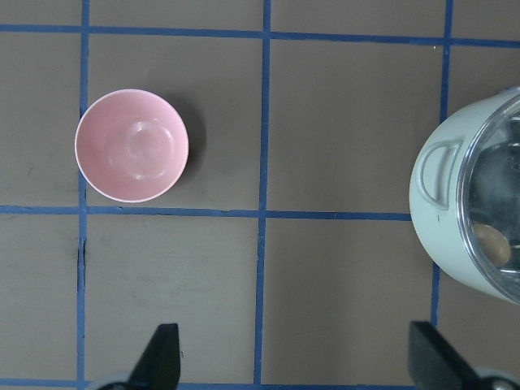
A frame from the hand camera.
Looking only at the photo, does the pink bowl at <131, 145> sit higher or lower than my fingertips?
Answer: higher
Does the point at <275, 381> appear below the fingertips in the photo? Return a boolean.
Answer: true
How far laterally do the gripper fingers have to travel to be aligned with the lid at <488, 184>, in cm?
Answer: 27.5 right
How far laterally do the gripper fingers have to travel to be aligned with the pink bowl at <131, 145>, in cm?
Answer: 18.5 left
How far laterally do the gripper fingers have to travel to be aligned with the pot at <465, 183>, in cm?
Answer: 19.0 right
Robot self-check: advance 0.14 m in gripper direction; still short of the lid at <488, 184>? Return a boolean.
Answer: true
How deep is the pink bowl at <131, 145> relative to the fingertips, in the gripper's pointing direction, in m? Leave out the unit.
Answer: 0.346
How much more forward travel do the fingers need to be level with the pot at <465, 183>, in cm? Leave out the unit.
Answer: 21.9
